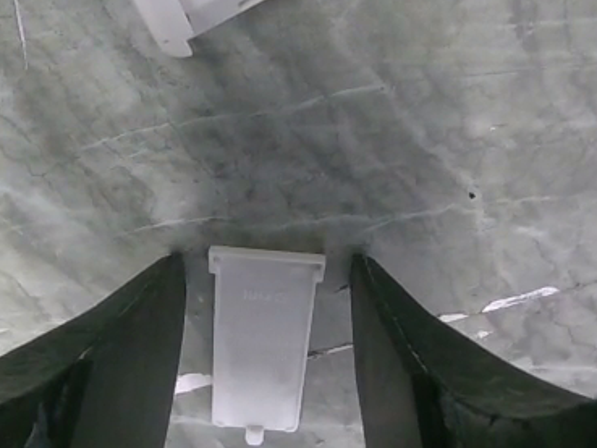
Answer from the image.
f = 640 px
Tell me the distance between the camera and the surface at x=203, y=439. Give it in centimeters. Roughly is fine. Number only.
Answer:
19
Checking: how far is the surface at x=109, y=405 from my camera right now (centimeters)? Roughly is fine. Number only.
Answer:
9
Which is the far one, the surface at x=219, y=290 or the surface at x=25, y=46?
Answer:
surface at x=219, y=290
